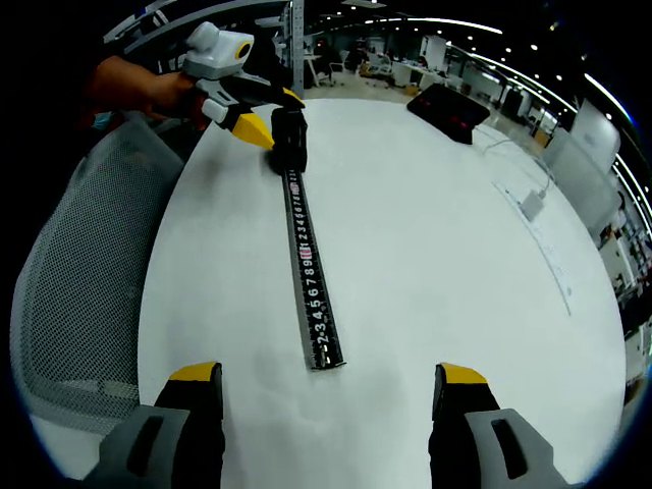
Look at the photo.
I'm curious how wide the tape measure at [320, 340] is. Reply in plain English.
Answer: The real-world width of the tape measure at [320, 340] is close to 2.6 cm.
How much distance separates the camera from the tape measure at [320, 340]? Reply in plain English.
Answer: The tape measure at [320, 340] appears at a camera distance of 15.0 cm.
